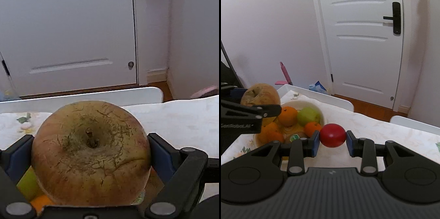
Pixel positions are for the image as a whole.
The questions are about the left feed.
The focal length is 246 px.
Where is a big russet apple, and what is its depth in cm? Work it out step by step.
Position in the image: (91, 151)
Endpoints: (31, 153), (150, 153)
Size in the image = 150 - 31 = 119 px
Actual size: about 6.3 cm
Depth = focal length * actual size / size in the image = 246 * 6.3 / 119 = 13.0 cm
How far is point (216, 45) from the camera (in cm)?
71.8
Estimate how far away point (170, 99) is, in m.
1.374
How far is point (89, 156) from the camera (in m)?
0.117
